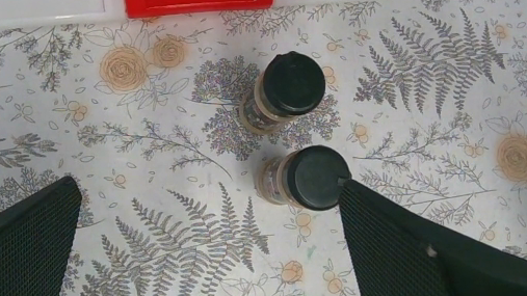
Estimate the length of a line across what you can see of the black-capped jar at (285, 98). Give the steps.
True size ≈ 3.6 cm
Edge pixels: (260, 74), (301, 114)
Size in the image = √((301 - 260)² + (114 - 74)²) = 57 px
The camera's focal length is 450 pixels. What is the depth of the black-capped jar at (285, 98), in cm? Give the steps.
Depth = focal length · true size / size in the image = 450 · 3.6 / 57 = 28.4 cm
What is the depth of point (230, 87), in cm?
38.8
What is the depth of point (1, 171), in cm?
35.5
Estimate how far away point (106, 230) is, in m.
0.359
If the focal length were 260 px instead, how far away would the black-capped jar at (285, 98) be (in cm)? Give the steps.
Depth = focal length · true size / size in the image = 260 · 3.6 / 57 = 16.4 cm
